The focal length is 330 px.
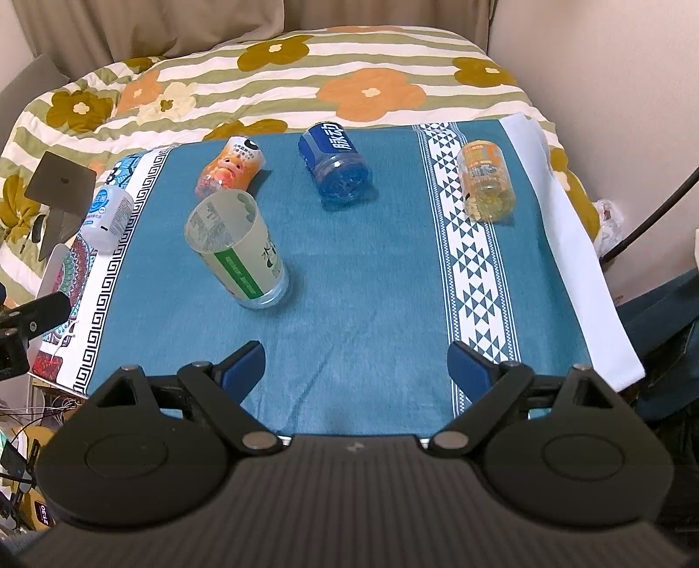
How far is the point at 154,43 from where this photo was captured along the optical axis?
107.3cm

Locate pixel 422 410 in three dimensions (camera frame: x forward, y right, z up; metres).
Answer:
(0.259, 0.059, -0.120)

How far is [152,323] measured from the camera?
0.31 m

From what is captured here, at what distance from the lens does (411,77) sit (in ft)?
2.67

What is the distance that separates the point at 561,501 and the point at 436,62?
44.11 inches

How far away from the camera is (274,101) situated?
0.79 m

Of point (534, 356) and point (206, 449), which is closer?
point (206, 449)

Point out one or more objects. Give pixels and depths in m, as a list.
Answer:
- blue patterned cloth (376, 271): 0.326 m

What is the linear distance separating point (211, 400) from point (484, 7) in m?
1.55

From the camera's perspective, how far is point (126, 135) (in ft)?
2.58

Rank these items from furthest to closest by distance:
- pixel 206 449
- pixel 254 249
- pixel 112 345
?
pixel 112 345, pixel 254 249, pixel 206 449

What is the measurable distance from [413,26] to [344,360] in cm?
138.8

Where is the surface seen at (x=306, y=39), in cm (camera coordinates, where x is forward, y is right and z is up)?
(93.4, -16.7, 81.8)

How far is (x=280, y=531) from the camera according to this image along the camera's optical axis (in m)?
0.04

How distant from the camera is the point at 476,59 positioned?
883 mm

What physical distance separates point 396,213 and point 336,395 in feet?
0.67

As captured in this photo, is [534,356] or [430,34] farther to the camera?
[430,34]

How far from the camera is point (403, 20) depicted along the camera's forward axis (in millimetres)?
1108
